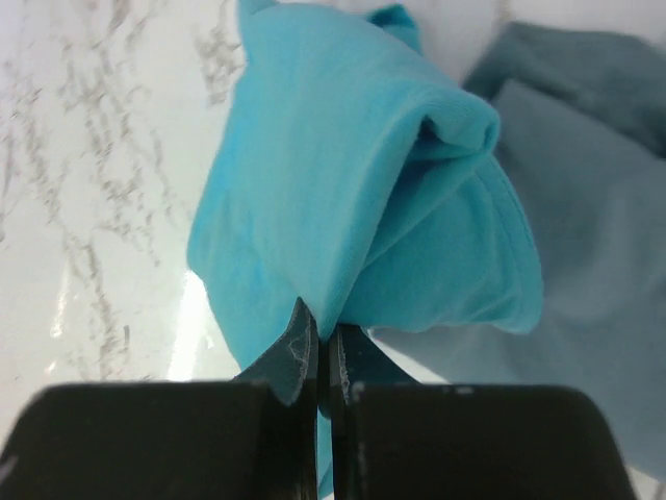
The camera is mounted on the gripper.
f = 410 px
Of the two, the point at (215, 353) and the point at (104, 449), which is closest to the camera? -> The point at (104, 449), it seems.
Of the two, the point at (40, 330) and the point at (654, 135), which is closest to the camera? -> The point at (654, 135), it seems.
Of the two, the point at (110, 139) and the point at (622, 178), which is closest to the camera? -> The point at (622, 178), it seems.
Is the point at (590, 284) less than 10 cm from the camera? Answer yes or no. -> No
